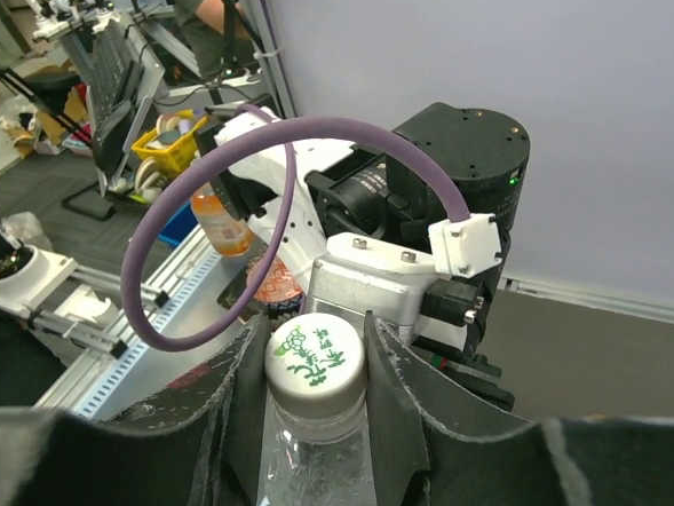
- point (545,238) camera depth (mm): 714
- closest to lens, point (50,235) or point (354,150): point (354,150)
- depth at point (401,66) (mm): 616
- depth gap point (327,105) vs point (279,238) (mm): 403
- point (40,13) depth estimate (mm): 2620
